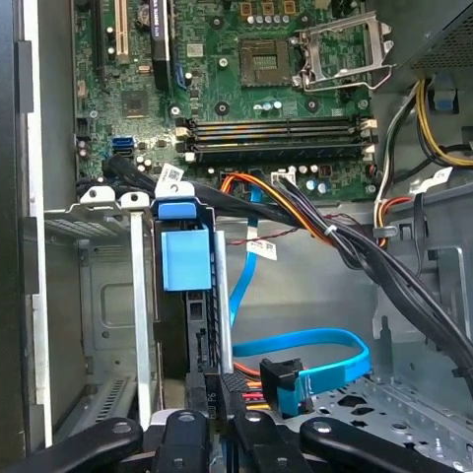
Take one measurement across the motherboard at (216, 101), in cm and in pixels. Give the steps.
Physical size ≈ 24.2 cm
Endpoints: (76, 101), (369, 101)
Apparent size = 369 - 76 = 293 px
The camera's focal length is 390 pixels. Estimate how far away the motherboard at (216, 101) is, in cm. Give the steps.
Distance = focal length * physical size / apparent size = 390 * 24.2 / 293 = 32.2 cm
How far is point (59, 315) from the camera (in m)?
0.25
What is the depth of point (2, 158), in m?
0.15
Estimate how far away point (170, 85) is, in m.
0.30
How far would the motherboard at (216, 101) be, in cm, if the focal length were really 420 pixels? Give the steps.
Distance = focal length * physical size / apparent size = 420 * 24.2 / 293 = 34.7 cm
